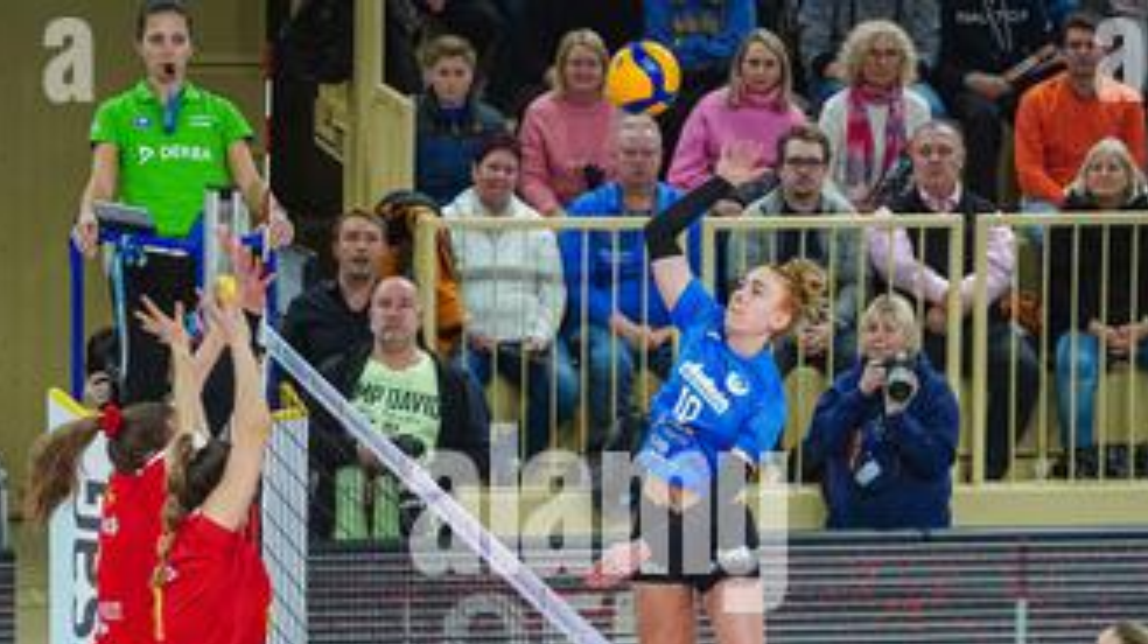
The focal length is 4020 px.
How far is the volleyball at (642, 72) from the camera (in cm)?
1549.2
